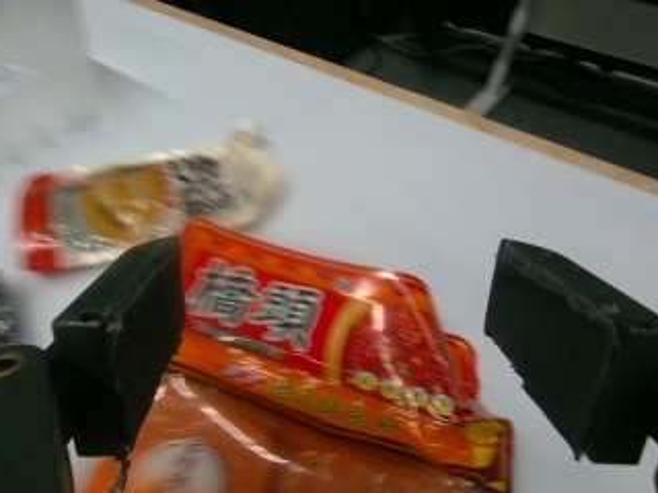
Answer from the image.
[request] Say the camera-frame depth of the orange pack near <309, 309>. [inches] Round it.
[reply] 9in
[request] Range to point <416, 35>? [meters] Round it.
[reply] 1.94m
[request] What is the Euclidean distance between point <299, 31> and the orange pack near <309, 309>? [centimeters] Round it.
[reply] 157cm
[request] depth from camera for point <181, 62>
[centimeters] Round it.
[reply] 42cm
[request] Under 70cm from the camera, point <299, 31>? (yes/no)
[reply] No
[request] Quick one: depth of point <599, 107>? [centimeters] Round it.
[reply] 169cm
